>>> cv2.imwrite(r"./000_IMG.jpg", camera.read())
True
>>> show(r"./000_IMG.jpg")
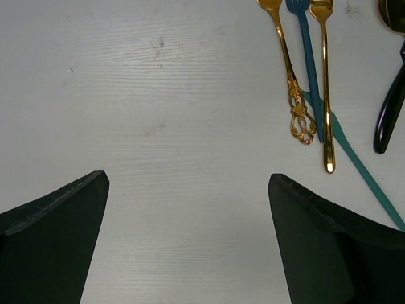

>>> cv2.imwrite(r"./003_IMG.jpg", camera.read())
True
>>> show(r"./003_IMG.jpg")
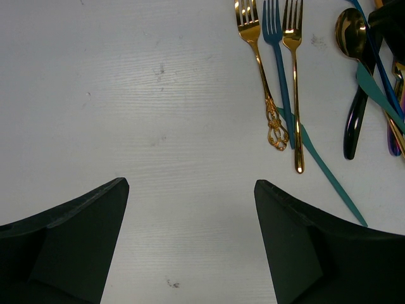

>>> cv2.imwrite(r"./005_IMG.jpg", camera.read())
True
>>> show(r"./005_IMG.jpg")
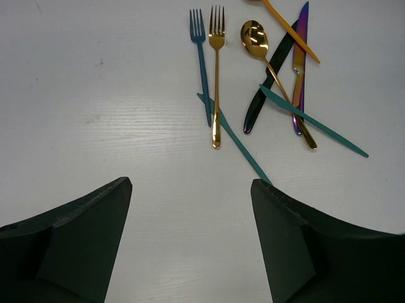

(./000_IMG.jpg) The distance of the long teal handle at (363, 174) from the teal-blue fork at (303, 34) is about 15 cm.
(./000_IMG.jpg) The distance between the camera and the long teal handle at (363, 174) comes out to 32 cm.
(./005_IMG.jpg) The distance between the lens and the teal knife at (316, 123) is 35 cm.
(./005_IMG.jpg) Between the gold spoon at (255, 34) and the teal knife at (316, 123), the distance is 16 cm.
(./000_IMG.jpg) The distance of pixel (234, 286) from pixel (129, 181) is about 15 cm.
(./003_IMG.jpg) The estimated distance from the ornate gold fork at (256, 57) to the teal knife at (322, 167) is 16 cm.
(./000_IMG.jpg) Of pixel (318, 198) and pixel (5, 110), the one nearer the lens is pixel (318, 198).
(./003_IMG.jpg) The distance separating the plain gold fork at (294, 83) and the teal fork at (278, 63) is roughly 3 cm.
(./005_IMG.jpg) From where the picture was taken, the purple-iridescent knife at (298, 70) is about 37 cm away.
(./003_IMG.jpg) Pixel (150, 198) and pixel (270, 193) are 22 cm apart.
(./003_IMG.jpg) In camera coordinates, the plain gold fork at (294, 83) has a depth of 30 cm.
